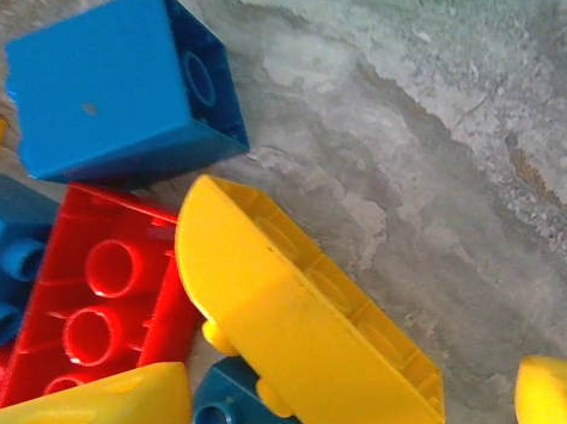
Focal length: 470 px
Suppose the left side of the image were blacked out. Would the blue plastic lego brick at pixel (122, 91) be hidden?
=> Yes.
Swinging the camera to the left, is the long red plastic brick at pixel (111, 312) lost from view later or earlier than the middle of the current shot?
=> Later.
Suppose the lens faces north horizontally: is the long red plastic brick at pixel (111, 312) more to the east or west of the image centre?
=> West.
If the picture were reflected across its vertical centre line, is the small blue plastic brick at pixel (7, 217) then to the left or right of the blue plastic lego brick at pixel (122, 91)?
=> Right.
